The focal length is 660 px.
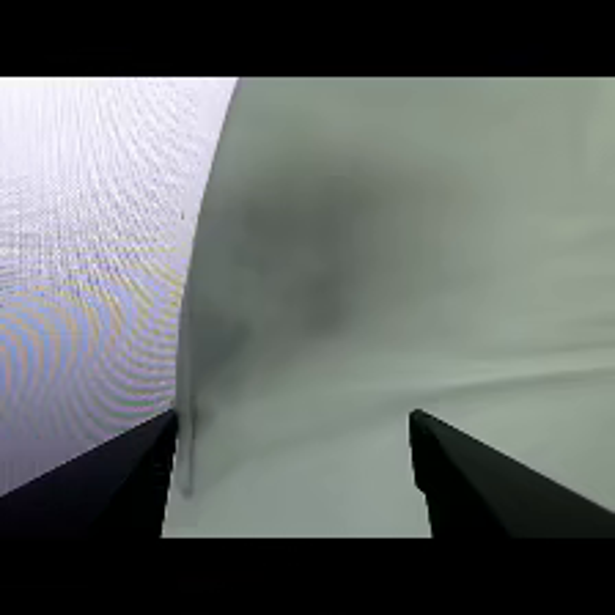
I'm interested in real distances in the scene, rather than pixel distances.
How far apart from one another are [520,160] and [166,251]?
0.450ft

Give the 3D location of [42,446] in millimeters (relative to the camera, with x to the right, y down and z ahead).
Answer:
(-78, 41, 213)

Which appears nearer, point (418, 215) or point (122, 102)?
point (122, 102)

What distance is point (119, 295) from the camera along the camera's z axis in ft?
0.660

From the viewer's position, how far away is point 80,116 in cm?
16.8

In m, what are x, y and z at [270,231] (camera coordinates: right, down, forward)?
(-0.005, -0.028, 0.212)

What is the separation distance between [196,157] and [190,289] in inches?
1.65

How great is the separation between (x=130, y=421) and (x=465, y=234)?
0.141 m

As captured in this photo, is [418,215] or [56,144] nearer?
[56,144]

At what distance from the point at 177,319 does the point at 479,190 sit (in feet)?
0.398

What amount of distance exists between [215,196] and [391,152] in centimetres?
6.2

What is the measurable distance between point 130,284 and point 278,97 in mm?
71

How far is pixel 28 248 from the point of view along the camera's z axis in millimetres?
181

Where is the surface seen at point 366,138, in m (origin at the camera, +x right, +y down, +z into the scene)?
(0.026, -0.058, 0.211)

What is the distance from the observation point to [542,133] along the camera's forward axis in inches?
9.60

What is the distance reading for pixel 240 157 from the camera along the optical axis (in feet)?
0.640

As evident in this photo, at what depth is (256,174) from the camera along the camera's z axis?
0.199m

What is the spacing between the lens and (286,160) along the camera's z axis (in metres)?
0.202

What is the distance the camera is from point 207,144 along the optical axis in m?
0.188

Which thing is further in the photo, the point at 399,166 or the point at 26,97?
the point at 399,166

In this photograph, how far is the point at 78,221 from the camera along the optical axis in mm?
181
